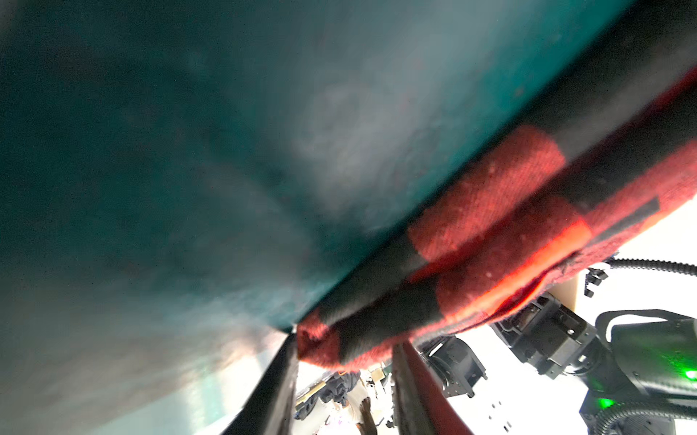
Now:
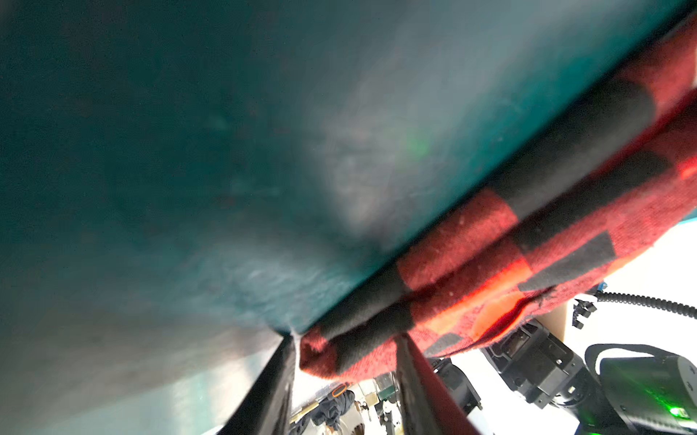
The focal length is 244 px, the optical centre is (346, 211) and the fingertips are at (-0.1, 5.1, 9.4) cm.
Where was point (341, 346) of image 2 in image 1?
[345, 332]
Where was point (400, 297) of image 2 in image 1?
[414, 270]
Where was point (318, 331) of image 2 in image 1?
[317, 316]
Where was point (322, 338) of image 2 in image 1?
[322, 323]
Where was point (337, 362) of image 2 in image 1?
[341, 352]
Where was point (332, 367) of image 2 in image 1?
[335, 356]
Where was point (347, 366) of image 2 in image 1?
[353, 356]
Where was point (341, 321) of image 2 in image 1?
[343, 303]
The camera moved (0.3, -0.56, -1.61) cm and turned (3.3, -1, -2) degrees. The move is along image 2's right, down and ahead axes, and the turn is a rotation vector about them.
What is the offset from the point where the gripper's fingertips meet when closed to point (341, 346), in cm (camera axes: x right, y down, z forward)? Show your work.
Same point in image 1: (345, 332)
Lens distortion: small
Without the rotation = (345, 332) rotated by (-3.3, 1, 2) degrees = (345, 350)
Shift in x = 345 - 341 = 4 px, too small to triangulate
Estimated depth ≈ 10.0 cm
Right of the camera ≈ -0.2 cm
Down from the camera ≈ 5.1 cm
From the fingertips = (right, down, depth) - fingertips = (-0.2, 5.1, 10.0) - (-0.1, 5.1, 9.4) = (-0.1, 0.0, 0.6) cm
Would closing now pinch that exact spot? maybe
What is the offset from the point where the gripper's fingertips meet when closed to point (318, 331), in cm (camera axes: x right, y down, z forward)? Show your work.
Same point in image 1: (317, 316)
Lens distortion: small
Without the rotation = (317, 316) rotated by (-3.3, 1, 2) degrees = (317, 332)
Shift in x = 317 - 318 = -1 px, too small to triangulate
Estimated depth ≈ 9.8 cm
Right of the camera ≈ -1.1 cm
Down from the camera ≈ 4.5 cm
From the fingertips = (right, down, depth) - fingertips = (-1.1, 4.5, 9.8) - (-0.1, 5.1, 9.4) = (-1.0, -0.6, 0.4) cm
Would closing now pinch that exact spot? maybe
